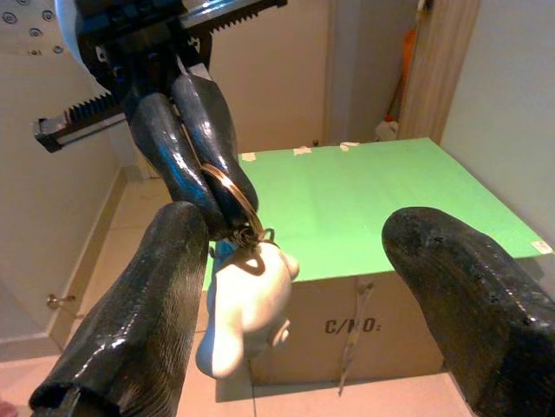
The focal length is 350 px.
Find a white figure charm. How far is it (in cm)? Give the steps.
Position in the image: (249, 290)
Edge pixels: (238, 367), (261, 242)
Span in the image = sqrt((261 - 238)^2 + (367 - 242)^2) = 127 px
Physical span: about 3.7 cm
Distance from the camera = focal length * physical span / span in the image = 350 * 3.7 / 127 = 10.2 cm
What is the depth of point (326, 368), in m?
0.861
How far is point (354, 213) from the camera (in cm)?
67.3
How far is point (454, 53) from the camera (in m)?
0.978
